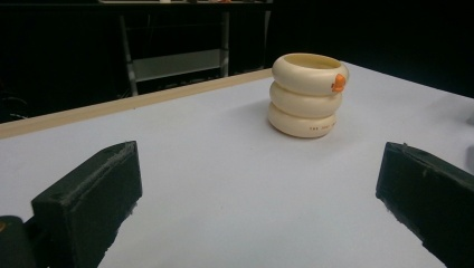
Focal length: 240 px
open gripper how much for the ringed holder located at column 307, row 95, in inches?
3.8 in
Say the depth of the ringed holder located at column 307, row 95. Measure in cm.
31.0 cm
